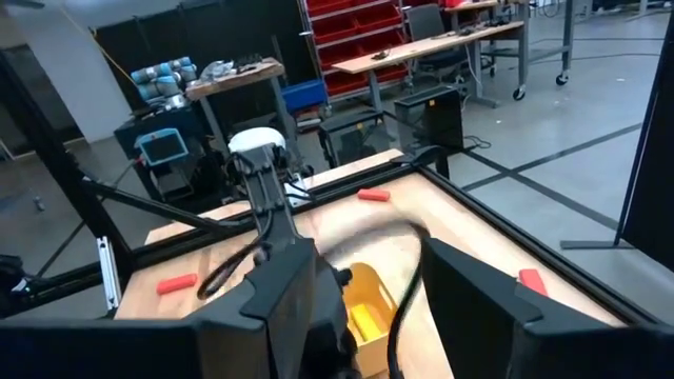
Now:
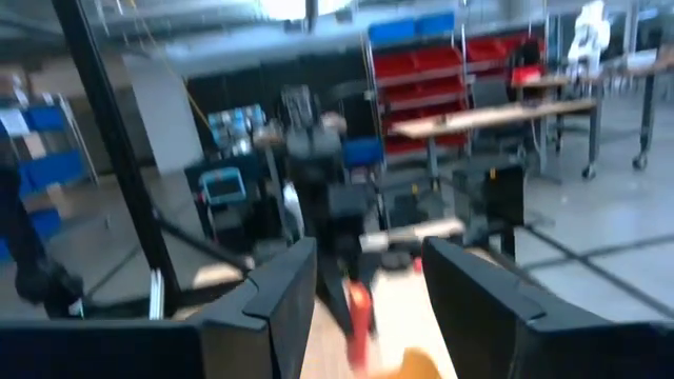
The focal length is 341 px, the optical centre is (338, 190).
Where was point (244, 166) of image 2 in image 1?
[182, 125]
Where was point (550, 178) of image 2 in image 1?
[485, 102]
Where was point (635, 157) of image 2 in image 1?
[558, 74]
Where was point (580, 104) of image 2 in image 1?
[510, 25]
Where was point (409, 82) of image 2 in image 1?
[344, 15]
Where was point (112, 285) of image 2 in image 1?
[60, 262]
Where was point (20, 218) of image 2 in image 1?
out of view
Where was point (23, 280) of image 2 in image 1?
out of view
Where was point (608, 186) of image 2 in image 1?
[535, 104]
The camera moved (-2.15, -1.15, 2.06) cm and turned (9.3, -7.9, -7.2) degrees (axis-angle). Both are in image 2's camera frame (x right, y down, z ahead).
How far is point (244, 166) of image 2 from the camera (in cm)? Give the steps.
In image 1: (182, 125)
Lens distortion: small
Corrected for the turn = (182, 125) rotated by (-9.3, 7.9, 7.2) degrees = (244, 168)
Shift in y = 168 - 166 = 2 px, too small to triangulate
Depth by eye: about 265.3 cm
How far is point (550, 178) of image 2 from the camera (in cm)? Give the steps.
In image 1: (485, 102)
Lens distortion: small
Corrected for the turn = (485, 102) rotated by (-9.3, 7.9, 7.2) degrees = (547, 178)
Shift in x = 547 - 550 = -3 px, too small to triangulate
Depth by eye: about 336.4 cm
